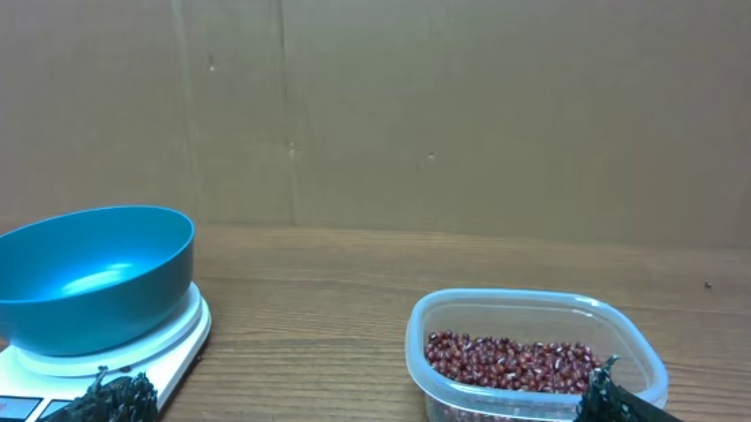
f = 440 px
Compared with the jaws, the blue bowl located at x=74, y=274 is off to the left.
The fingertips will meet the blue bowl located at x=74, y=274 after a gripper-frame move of 11.0 inches to the left, 5.0 inches down and 11.2 inches forward.
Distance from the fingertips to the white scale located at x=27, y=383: 13.6 inches.
